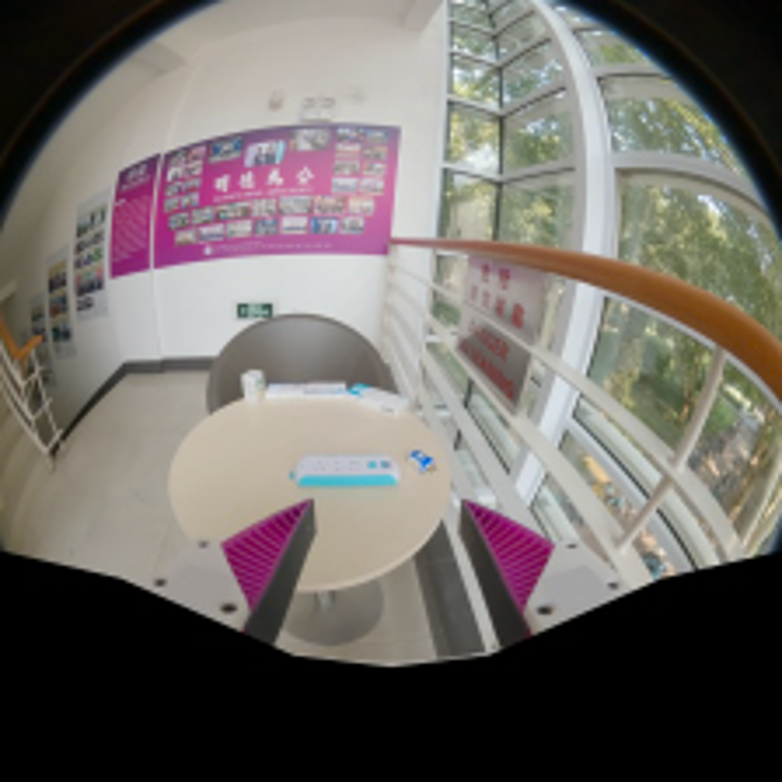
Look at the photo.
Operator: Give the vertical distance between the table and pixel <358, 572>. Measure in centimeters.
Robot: 0.0 centimeters
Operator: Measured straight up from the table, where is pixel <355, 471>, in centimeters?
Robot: 2.8 centimeters
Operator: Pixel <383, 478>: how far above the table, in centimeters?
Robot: 2.1 centimeters
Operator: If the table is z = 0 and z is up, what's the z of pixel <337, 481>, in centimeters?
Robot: 1.8 centimeters
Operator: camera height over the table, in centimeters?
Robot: 41.1 centimeters
